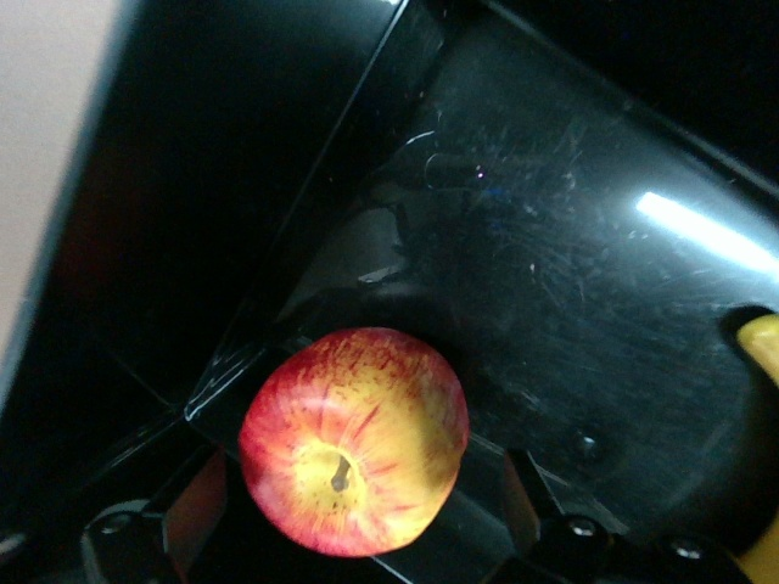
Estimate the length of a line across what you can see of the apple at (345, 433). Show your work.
Real size ≈ 6.5 cm
Endpoints: (266, 382), (446, 498)
Apparent size = √((446 - 266)² + (498 - 382)²) = 214 px
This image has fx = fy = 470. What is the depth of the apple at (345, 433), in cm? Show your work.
Distance = focal length × real size / apparent size = 470 × 6.5 / 214 = 14.3 cm
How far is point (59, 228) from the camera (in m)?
0.095
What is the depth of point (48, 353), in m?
0.116
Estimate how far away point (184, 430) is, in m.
0.223
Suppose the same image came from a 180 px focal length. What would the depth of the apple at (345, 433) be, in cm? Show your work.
Distance = focal length × real size / apparent size = 180 × 6.5 / 214 = 5.5 cm
